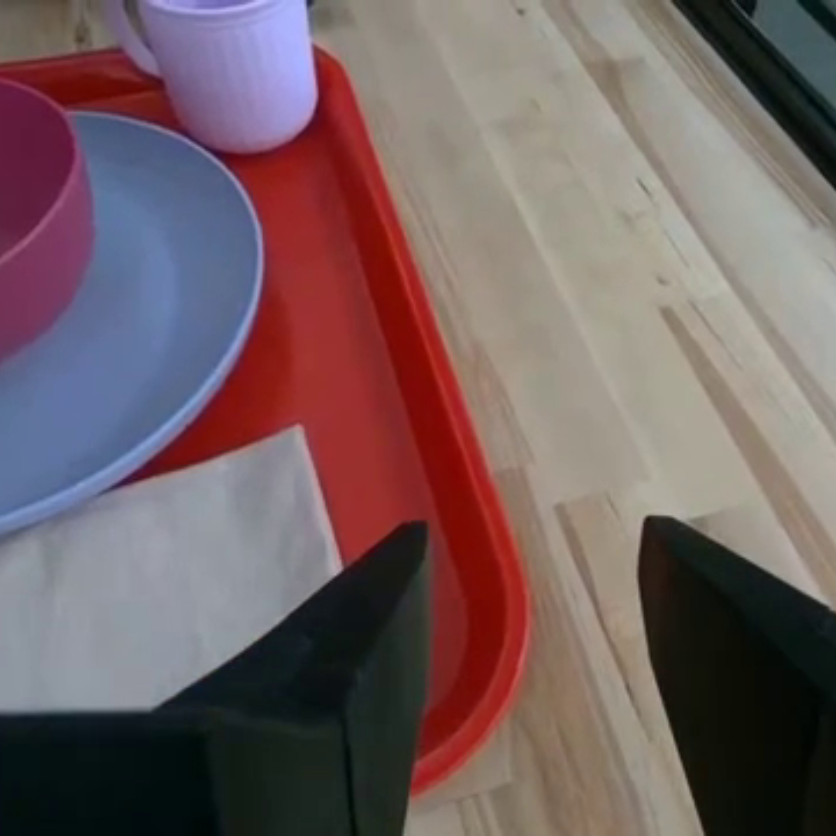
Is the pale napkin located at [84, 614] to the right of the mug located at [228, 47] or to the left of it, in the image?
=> left
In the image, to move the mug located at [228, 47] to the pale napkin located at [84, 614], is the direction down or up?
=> down
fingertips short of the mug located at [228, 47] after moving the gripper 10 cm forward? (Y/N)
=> Y
